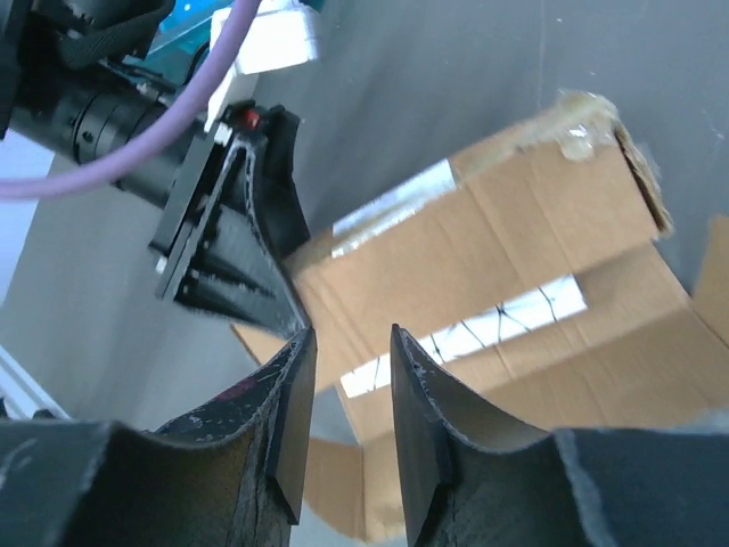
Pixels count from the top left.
Operator: Which of the two, point 182,107 or point 157,524, is further from the camera? Tell me briefly.
Robot: Point 182,107 sits farther back.
Operator: Does the camera see point 265,127 from a shorter distance than point 66,207? True or false?
Robot: True.
Operator: Please determine whether point 582,153 is closer to the camera than point 245,90. True or false?
Robot: True.
Operator: Can you tell how far point 637,295 is from the camera? Tell me briefly.
Robot: Maybe 260 mm.
